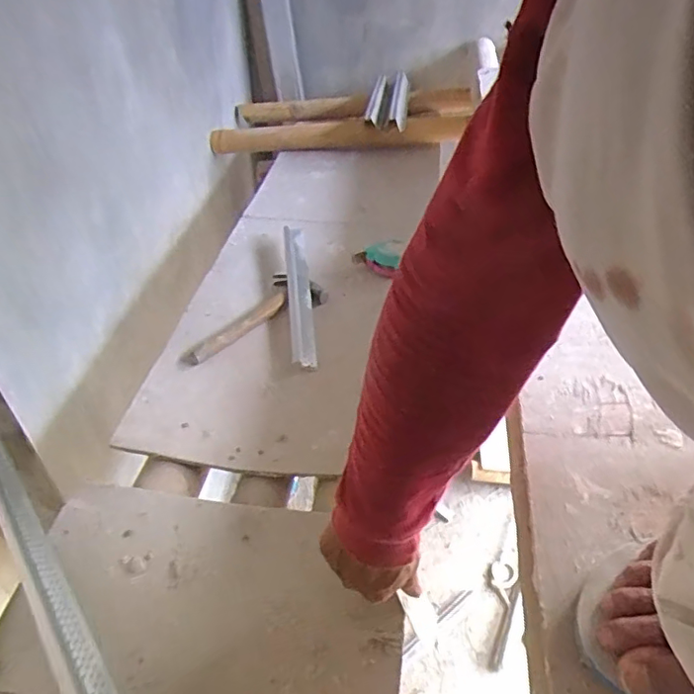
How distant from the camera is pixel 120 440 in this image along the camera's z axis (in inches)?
29.15

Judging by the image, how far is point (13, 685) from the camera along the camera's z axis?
53.5 cm

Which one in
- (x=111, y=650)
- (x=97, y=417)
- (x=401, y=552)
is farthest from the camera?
(x=97, y=417)

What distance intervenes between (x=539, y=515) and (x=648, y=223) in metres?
0.380

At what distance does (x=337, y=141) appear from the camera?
1.578 m

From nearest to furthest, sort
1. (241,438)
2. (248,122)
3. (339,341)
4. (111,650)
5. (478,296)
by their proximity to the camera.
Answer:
(478,296) < (111,650) < (241,438) < (339,341) < (248,122)

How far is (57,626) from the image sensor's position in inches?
20.91

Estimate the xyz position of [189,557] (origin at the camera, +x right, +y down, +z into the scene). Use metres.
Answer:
(-0.177, 0.236, 0.628)

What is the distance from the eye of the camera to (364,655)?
54.6cm

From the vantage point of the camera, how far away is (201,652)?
1.809 ft

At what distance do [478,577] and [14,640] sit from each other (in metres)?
1.760

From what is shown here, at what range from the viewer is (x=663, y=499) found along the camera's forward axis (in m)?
0.444

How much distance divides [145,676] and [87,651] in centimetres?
6.5

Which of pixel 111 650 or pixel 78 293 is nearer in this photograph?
pixel 111 650

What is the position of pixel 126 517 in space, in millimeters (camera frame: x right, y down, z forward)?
(-259, 200, 655)

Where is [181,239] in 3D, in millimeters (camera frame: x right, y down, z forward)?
(-426, -276, 1441)

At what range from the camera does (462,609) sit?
76.74 inches

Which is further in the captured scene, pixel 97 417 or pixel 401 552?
pixel 97 417

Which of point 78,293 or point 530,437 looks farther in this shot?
point 78,293

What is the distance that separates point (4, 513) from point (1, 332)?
0.773 feet

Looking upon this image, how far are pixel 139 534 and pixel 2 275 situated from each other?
0.395 metres

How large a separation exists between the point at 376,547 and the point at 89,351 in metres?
0.798

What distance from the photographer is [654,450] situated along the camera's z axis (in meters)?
0.480
